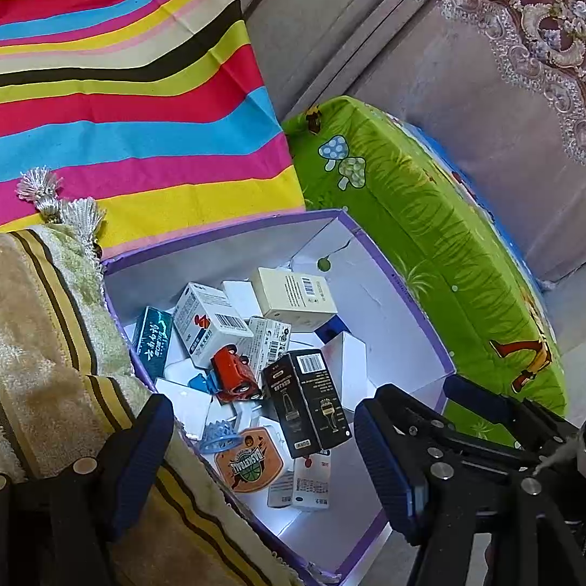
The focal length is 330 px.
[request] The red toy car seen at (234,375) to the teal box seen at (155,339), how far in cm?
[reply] 7.1 centimetres
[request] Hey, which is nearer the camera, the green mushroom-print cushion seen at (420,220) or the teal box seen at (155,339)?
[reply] the teal box
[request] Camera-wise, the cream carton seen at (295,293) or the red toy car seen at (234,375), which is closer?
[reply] the red toy car
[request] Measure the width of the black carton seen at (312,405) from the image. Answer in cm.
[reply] 5.5 centimetres
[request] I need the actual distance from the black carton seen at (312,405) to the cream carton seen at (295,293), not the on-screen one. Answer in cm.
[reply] 13.7 centimetres
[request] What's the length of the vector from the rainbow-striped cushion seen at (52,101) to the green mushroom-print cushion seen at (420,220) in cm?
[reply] 52.0 centimetres
